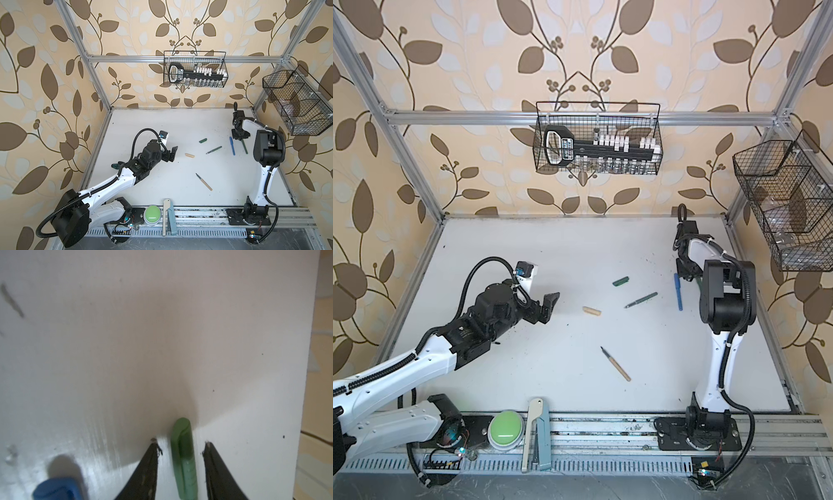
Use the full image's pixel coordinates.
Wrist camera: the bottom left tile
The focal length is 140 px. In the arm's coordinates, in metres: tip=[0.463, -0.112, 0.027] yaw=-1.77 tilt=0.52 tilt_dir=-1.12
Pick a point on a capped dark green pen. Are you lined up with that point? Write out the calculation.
Capped dark green pen: pixel (183, 457)
Going straight down, the gripper lands at: (179, 450)
Offset right in the picture ≈ 0.002 m
Offset up in the picture ≈ -0.006 m
Picture right, in the arm's axes = (cos(yaw), sin(yaw)) = (cos(-1.77), sin(-1.77)) = (-0.198, -0.980)
Picture up, in the arm's axes = (-sin(yaw), cos(yaw)) = (0.980, -0.198)
Move = offset right × picture right + offset up × picture up = 0.002 × (-0.198, -0.980) + (-0.006) × (0.980, -0.198) = (-0.006, -0.001) m
Target = tip + move = (0.463, -0.112) + (-0.006, -0.001) = (0.457, -0.113) m
Distance to move = √((-0.006)² + (-0.001)²) = 0.006 m
Lined up (within 0.02 m)? 0.006 < 0.02, so yes
